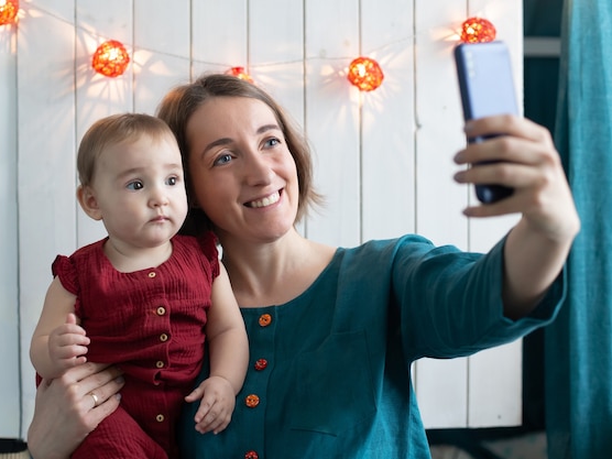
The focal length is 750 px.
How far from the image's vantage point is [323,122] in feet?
7.38

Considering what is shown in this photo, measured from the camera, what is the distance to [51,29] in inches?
84.5

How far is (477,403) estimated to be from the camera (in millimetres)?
2322

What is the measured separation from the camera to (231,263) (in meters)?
1.54

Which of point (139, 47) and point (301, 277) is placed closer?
point (301, 277)

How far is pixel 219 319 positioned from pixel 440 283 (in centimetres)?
46

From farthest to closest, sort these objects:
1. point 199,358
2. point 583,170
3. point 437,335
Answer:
point 583,170 > point 199,358 > point 437,335

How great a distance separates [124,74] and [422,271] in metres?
1.34

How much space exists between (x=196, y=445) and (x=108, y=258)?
0.36 m

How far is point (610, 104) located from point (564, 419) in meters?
0.91

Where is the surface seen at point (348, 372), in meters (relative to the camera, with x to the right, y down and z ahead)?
(0.07, 0.24, 1.28)

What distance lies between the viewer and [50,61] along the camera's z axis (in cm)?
215

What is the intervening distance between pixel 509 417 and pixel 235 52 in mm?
1393

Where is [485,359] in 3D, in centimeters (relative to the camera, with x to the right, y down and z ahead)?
(55, 40, 232)

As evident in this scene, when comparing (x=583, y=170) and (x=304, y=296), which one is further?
(x=583, y=170)

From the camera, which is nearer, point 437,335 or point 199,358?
point 437,335

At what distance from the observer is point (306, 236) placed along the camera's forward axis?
7.38ft

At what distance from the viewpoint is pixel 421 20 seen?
2279 millimetres

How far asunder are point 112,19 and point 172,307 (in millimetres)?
1202

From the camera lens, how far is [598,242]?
6.72 ft

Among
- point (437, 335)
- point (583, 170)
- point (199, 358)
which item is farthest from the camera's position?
point (583, 170)

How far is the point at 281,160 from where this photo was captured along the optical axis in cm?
144

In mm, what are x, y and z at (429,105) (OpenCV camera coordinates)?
(375, -376, 2279)
